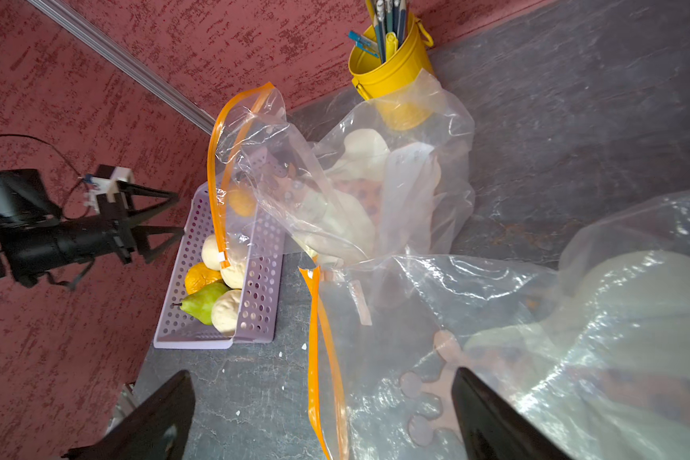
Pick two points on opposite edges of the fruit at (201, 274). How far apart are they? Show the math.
Physical span ≈ 6.7 cm
Edge pixels: (184, 284), (212, 269)
Span in the image = √((212 − 184)² + (284 − 269)²) = 32 px
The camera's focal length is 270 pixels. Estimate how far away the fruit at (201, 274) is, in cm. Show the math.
Depth = focal length × physical span / span in the image = 270 × 6.7 / 32 = 56.5 cm
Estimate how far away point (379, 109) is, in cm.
38.0
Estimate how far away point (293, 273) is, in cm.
46.9
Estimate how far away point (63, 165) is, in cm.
60.1
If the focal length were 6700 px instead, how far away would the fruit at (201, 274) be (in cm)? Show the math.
Depth = focal length × physical span / span in the image = 6700 × 6.7 / 32 = 1402.8 cm
